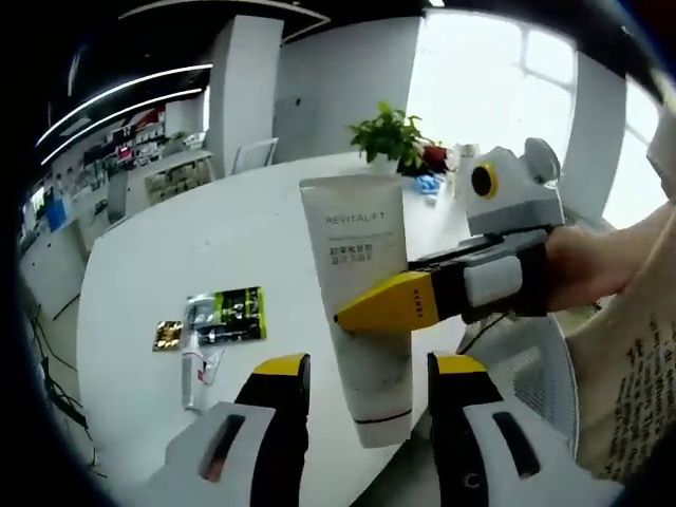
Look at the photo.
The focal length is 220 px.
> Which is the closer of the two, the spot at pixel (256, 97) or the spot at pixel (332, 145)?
the spot at pixel (256, 97)
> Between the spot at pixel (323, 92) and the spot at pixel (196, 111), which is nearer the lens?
the spot at pixel (323, 92)
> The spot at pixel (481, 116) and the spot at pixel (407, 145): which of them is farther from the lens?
the spot at pixel (481, 116)
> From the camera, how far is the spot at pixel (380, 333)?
0.12 m
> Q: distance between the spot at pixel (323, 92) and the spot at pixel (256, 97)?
0.88 m
